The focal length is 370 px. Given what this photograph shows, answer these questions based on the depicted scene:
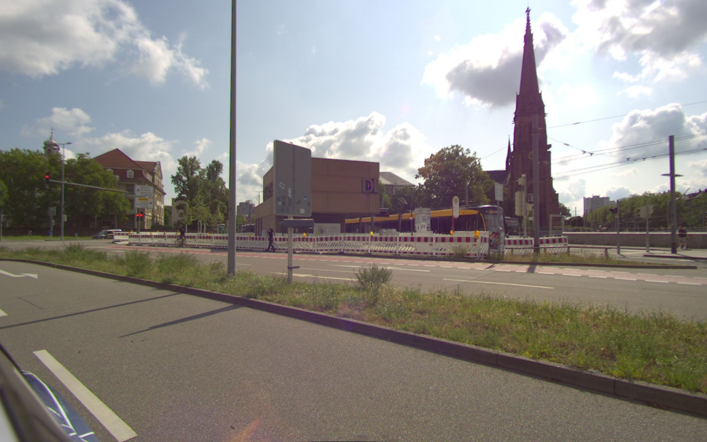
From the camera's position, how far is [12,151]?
7955 centimetres

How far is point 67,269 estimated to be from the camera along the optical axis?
45.3ft

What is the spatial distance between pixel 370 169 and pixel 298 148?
25834 millimetres

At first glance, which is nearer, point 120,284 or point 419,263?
point 120,284

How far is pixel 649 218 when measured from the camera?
25.2 metres

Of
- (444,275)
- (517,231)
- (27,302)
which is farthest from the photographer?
(517,231)

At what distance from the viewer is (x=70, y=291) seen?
29.5 ft

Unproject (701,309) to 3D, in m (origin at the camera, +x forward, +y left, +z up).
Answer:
(6.73, -6.47, -1.59)

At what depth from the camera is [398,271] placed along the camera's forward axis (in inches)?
523

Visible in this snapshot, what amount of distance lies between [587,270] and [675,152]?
16361 millimetres

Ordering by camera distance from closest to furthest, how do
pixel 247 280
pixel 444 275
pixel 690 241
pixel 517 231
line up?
1. pixel 247 280
2. pixel 444 275
3. pixel 690 241
4. pixel 517 231

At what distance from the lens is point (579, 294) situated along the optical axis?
828cm

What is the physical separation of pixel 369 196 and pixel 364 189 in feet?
2.36

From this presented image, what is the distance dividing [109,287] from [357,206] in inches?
983

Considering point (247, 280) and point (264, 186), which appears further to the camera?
point (264, 186)

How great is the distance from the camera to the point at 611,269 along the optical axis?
44.1 feet

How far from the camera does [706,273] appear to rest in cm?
1253

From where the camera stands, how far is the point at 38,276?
12.4 meters

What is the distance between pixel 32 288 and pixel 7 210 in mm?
91808

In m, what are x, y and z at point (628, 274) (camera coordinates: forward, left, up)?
(11.63, -8.86, -1.70)

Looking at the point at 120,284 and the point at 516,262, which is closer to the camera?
the point at 120,284

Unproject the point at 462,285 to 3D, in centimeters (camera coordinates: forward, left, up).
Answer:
(995, -310, -172)

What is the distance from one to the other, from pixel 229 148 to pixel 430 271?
7857 millimetres
